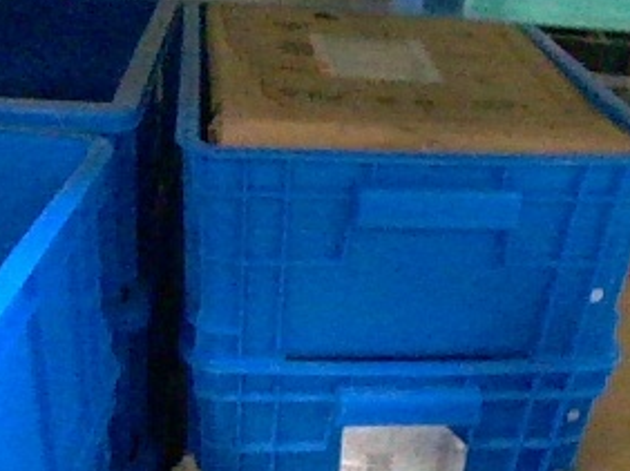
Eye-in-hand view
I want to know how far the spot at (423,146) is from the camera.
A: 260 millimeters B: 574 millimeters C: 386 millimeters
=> B: 574 millimeters
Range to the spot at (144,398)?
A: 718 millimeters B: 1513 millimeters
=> A: 718 millimeters
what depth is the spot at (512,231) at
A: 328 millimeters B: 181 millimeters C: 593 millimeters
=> C: 593 millimeters
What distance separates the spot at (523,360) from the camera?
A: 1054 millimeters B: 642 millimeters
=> B: 642 millimeters
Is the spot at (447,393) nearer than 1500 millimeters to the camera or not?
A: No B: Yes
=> B: Yes
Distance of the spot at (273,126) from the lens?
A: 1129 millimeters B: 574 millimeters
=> B: 574 millimeters
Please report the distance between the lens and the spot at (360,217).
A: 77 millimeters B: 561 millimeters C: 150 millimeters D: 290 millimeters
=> B: 561 millimeters
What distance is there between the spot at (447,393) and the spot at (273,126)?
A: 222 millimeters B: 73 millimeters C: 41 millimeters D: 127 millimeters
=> A: 222 millimeters
